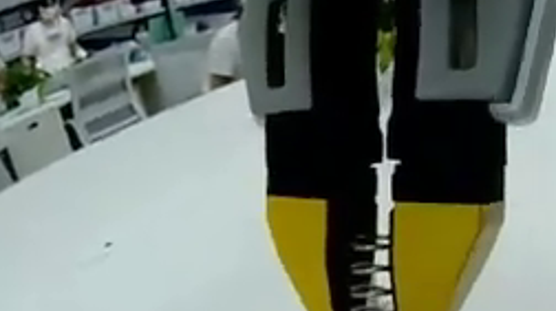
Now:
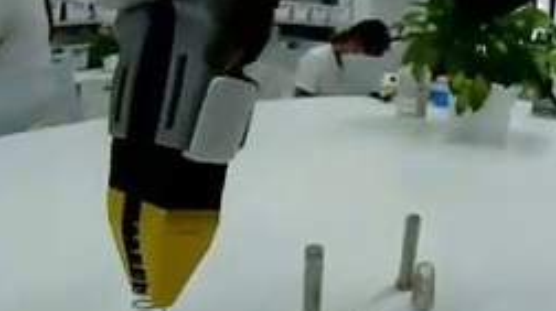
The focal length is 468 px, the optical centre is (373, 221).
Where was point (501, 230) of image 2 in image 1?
hidden
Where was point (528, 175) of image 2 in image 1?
hidden
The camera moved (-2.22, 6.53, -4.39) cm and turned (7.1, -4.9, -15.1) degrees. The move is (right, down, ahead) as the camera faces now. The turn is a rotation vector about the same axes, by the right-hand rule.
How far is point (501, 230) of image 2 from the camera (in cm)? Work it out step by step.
Match in image 1: hidden, so can't triangulate
Depth by eye ≈ 49.5 cm
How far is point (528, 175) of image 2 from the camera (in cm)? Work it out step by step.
Match in image 1: hidden, so can't triangulate
Depth by eye ≈ 74.2 cm
